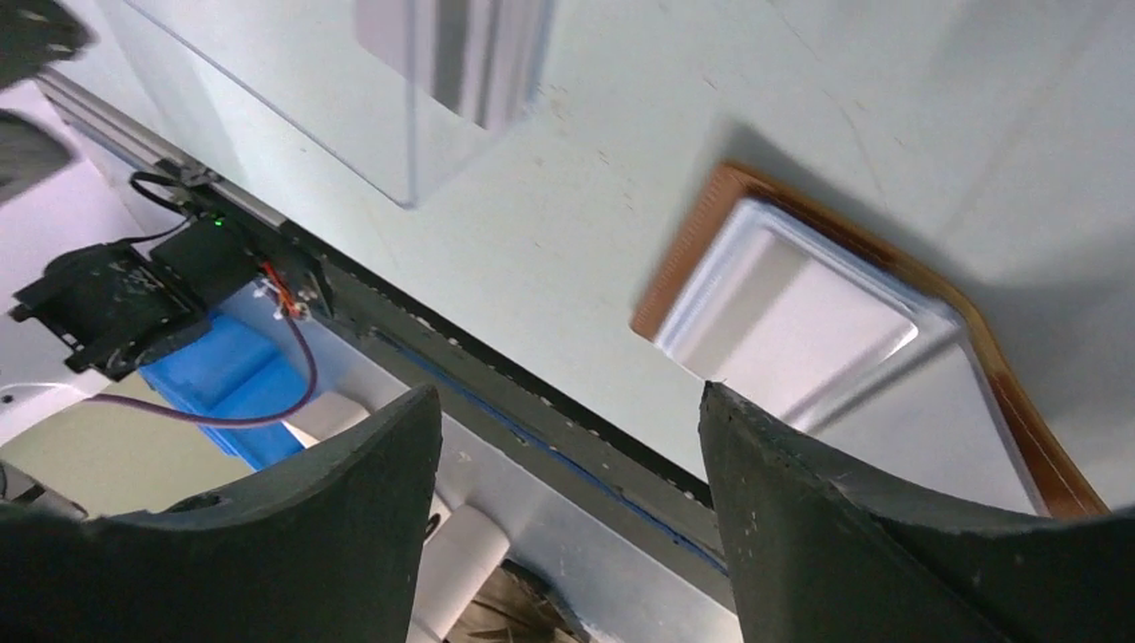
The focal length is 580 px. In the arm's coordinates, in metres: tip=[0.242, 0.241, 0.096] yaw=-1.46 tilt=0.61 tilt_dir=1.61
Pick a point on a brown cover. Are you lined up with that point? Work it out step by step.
Brown cover: pixel (735, 184)
Where the gripper would land if lowered vertically: (708, 229)
Gap right in the picture ≈ 0.005 m
Gap up in the picture ≈ 0.021 m
Picture right, in the arm's axes = (cos(yaw), sin(yaw)) = (cos(-1.46), sin(-1.46)) = (0.111, -0.994)
Picture up, in the arm's axes = (-sin(yaw), cos(yaw)) = (0.994, 0.111)
Move = gap right · picture right + gap up · picture up = 0.005 · (0.111, -0.994) + 0.021 · (0.994, 0.111) = (0.021, -0.003) m
Goal = tip + move = (0.242, 0.241) + (0.021, -0.003) = (0.263, 0.238) m
Distance to move = √(0.021² + (-0.003)²) = 0.021 m
Lined up (within 0.02 m)? 0.021 ≥ 0.02, so no
